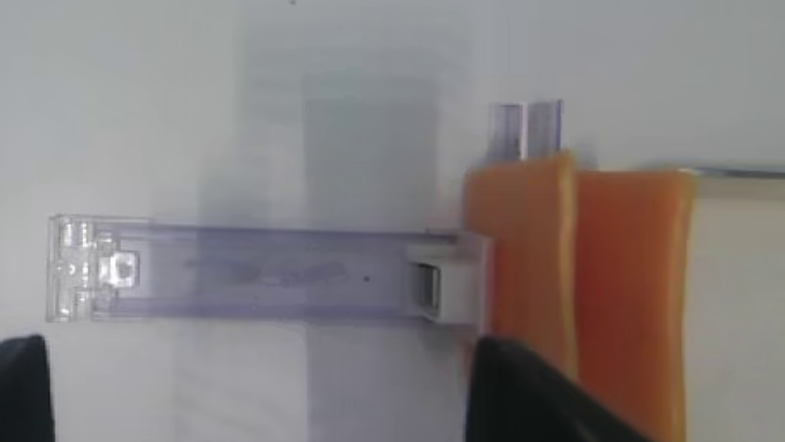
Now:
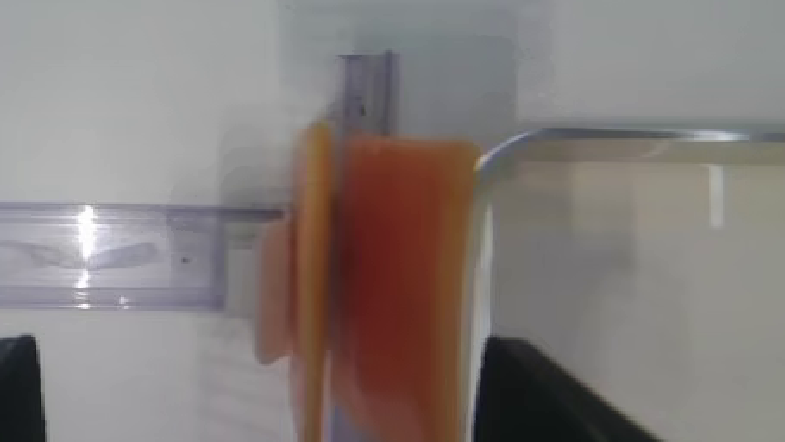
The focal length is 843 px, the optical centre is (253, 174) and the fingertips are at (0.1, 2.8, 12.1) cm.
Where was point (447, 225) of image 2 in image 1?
[676, 239]
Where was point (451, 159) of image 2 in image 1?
[674, 186]
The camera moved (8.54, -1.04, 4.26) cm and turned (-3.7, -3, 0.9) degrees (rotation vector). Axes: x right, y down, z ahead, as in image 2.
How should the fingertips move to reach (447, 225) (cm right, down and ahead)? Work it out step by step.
Match in image 1: (676, 239)
Lens distortion: small
Corrected for the turn = (676, 239) rotated by (3.7, 3, -0.9) degrees = (732, 178)
Disparity in x = 732 - 447 = 285 px
Pixels from centre = 732 - 253 = 479 px
Depth = (focal length × move right - pixels from centre × move ahead) / disparity = (843 × 8.54 - 479 × 4.26) / 285 = (7199.22 - 2040.54) / 285 = 5158.68 / 285 = 18.1 cm
Right of the camera = (x - centre x) × depth / focal length = (447 - 253) × 18.1 / 843 = 4.2 cm
Down from the camera = (y - centre y) × depth / focal length = (225 - 174) × 18.1 / 843 = 1.1 cm
From the fingertips = (right, down, depth) - fingertips = (4.2, 1.1, 18.1) - (0.1, 2.8, 12.1) = (4.1, -1.7, 6.0) cm
Would closing now pinch that exact spot? no
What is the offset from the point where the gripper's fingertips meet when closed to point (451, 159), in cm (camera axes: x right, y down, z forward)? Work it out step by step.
Match in image 1: (674, 186)
Lens distortion: small
Corrected for the turn = (674, 186) rotated by (3.7, 3, -0.9) degrees = (731, 124)
Disparity in x = 731 - 451 = 280 px
Pixels from centre = 731 - 253 = 478 px
Depth = (focal length × move right - pixels from centre × move ahead) / disparity = (843 × 8.54 - 478 × 4.26) / 280 = (7199.22 - 2036.28) / 280 = 5162.94 / 280 = 18.4 cm
Right of the camera = (x - centre x) × depth / focal length = (451 - 253) × 18.4 / 843 = 4.3 cm
Down from the camera = (y - centre y) × depth / focal length = (159 - 174) × 18.4 / 843 = -0.3 cm
From the fingertips = (right, down, depth) - fingertips = (4.3, -0.3, 18.4) - (0.1, 2.8, 12.1) = (4.2, -3.1, 6.3) cm
Would closing now pinch that exact spot? no
